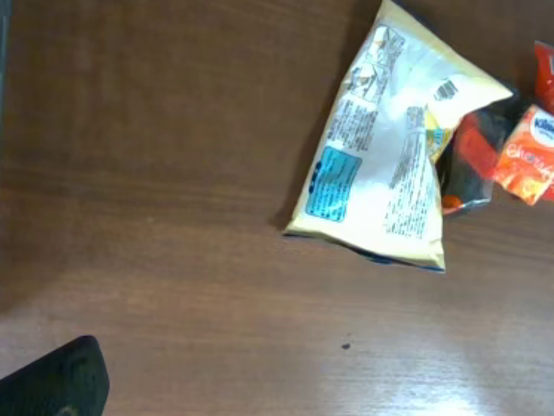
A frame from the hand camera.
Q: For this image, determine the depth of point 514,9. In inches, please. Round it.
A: approx. 17 inches
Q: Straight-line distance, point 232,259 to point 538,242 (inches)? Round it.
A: approx. 12 inches
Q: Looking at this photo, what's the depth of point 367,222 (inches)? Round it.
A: approx. 15 inches
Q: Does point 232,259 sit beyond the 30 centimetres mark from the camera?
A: yes
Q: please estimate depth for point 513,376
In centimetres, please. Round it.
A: approx. 47 centimetres
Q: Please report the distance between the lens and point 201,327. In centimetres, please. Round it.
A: approx. 42 centimetres
